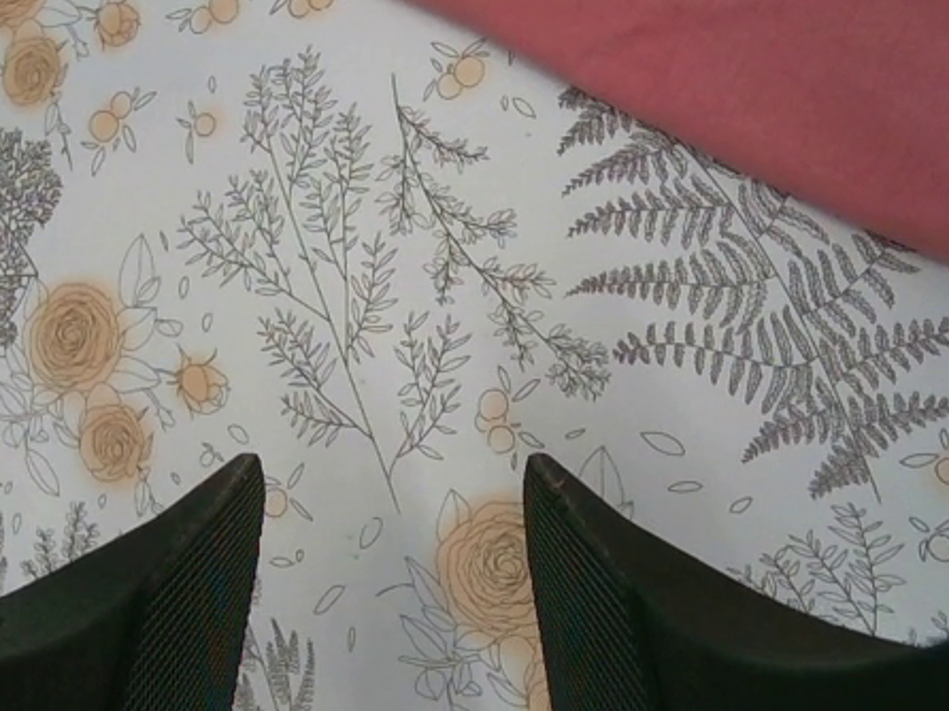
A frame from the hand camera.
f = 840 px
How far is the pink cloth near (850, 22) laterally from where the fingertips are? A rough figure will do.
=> 12 cm to the right.
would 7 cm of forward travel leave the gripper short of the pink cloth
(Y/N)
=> Y.
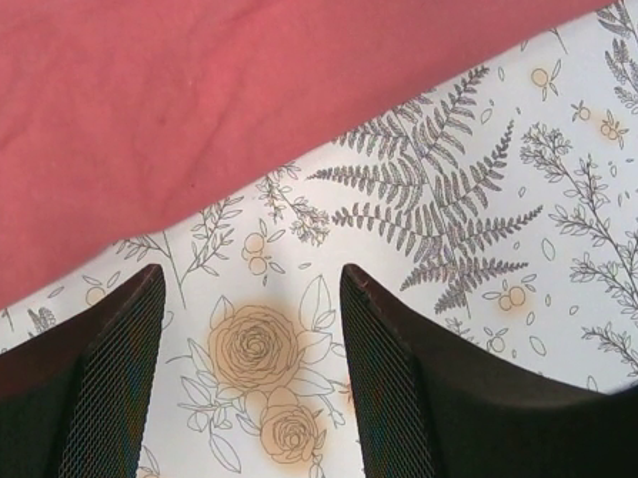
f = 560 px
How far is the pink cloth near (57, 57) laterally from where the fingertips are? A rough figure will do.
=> 9 cm to the left.
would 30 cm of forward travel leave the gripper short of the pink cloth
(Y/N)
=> N.
